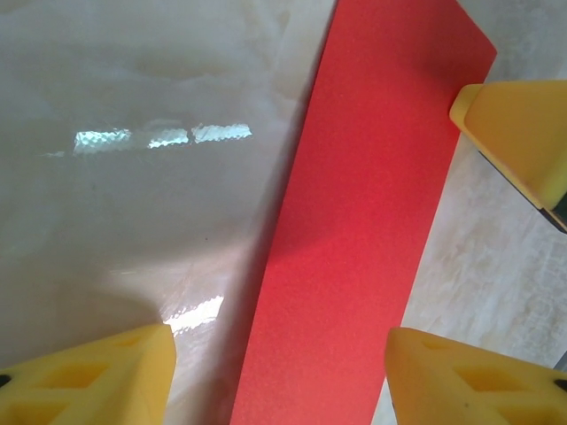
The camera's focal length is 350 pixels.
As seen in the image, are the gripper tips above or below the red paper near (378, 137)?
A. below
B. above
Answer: A. below
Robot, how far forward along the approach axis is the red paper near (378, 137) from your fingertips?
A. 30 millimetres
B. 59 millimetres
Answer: B. 59 millimetres
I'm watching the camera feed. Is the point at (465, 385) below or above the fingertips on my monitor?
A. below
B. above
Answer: A. below
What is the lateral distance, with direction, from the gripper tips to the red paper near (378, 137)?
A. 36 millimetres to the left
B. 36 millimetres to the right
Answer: B. 36 millimetres to the right
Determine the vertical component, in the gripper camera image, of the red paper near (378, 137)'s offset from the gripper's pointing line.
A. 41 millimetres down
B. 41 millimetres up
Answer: B. 41 millimetres up
